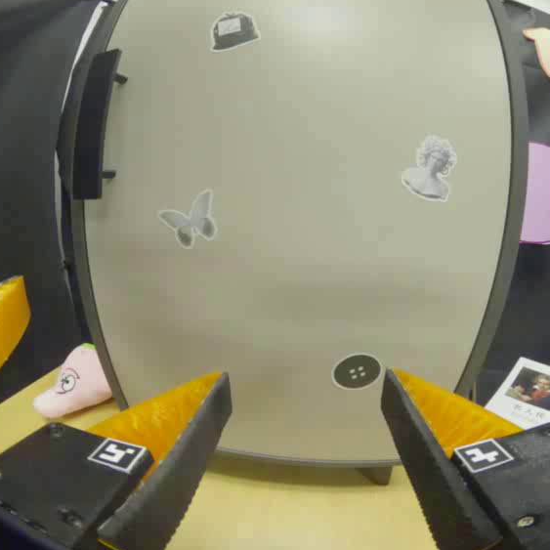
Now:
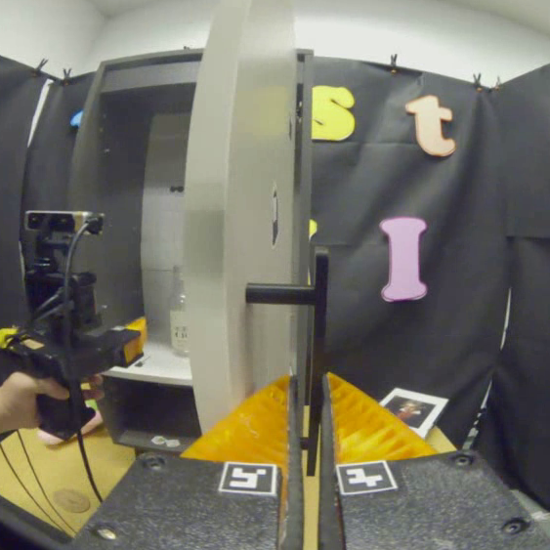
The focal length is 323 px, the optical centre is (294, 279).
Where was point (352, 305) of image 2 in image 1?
hidden
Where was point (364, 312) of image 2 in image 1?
hidden
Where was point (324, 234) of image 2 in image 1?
hidden
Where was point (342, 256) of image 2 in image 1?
hidden
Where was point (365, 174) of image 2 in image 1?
hidden
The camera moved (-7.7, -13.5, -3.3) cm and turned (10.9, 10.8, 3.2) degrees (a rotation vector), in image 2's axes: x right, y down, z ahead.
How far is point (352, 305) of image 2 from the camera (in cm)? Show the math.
Match in image 1: hidden, so can't triangulate
Depth ≈ 106.6 cm
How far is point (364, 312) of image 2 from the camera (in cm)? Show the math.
Match in image 1: hidden, so can't triangulate
Depth ≈ 107.2 cm
